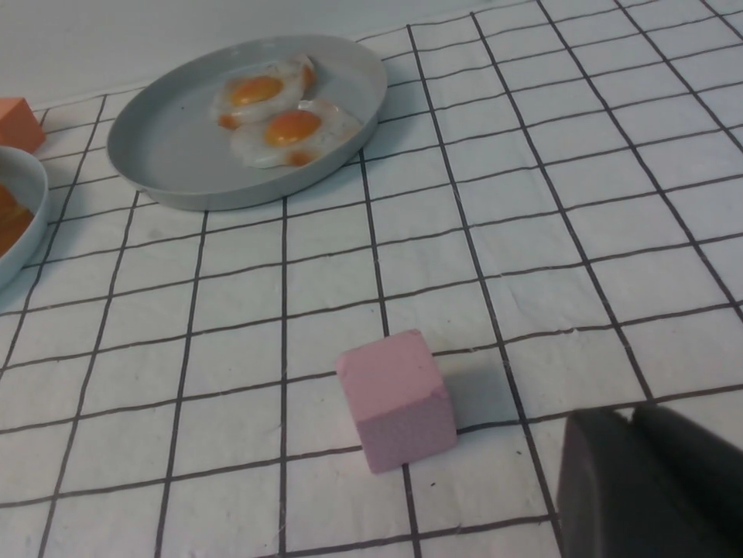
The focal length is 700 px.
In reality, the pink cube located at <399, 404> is thirty-four millimetres wide.
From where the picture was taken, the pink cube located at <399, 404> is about two hundred forty-five millimetres away.
